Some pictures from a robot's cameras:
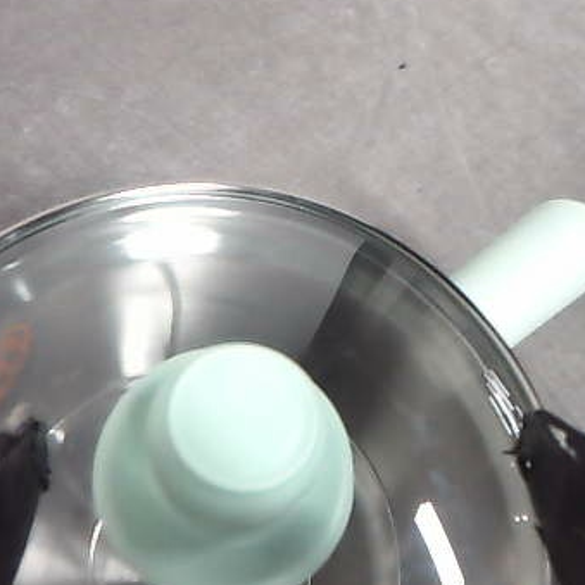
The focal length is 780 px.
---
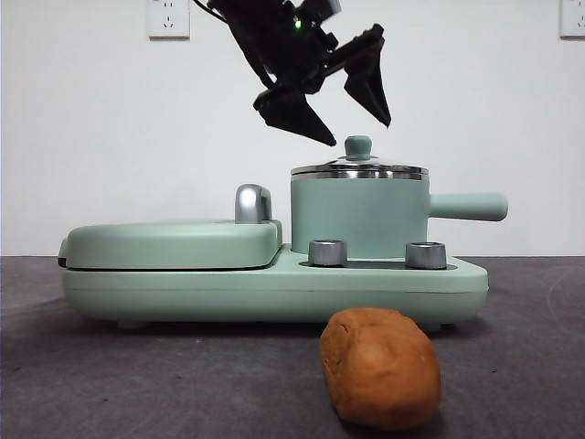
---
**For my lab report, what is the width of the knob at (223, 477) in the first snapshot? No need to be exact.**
About 5 centimeters

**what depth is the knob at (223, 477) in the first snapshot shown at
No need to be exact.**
About 13 centimeters

